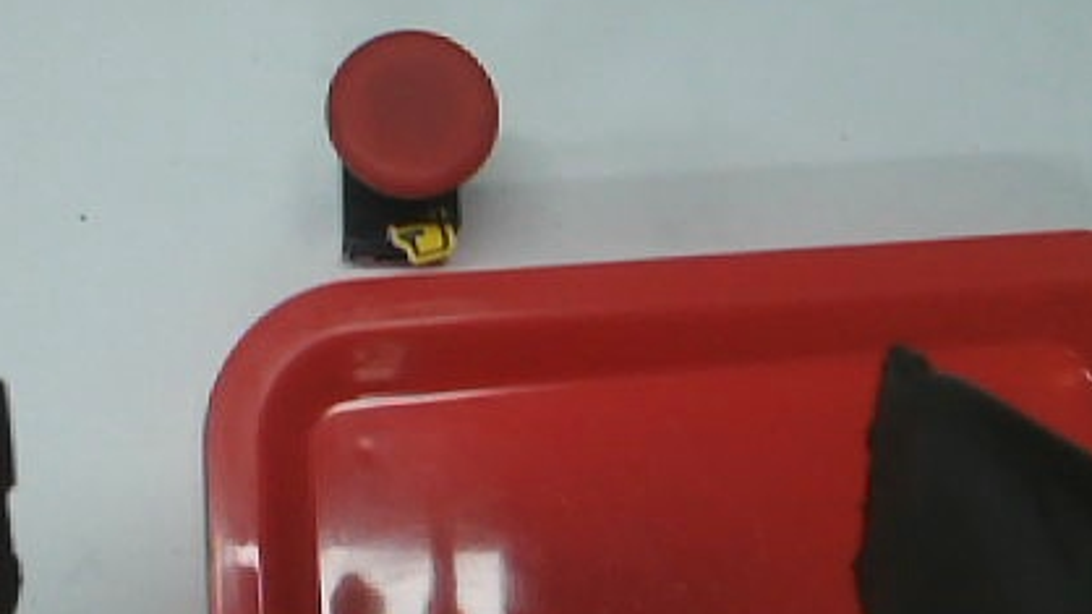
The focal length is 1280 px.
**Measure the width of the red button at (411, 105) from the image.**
approx. 38 mm

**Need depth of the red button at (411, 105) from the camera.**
approx. 283 mm

